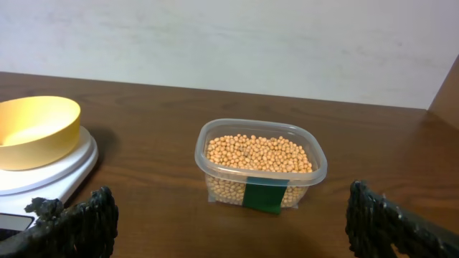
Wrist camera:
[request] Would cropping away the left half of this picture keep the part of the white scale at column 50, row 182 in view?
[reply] No
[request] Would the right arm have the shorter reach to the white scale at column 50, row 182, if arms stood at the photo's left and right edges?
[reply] No
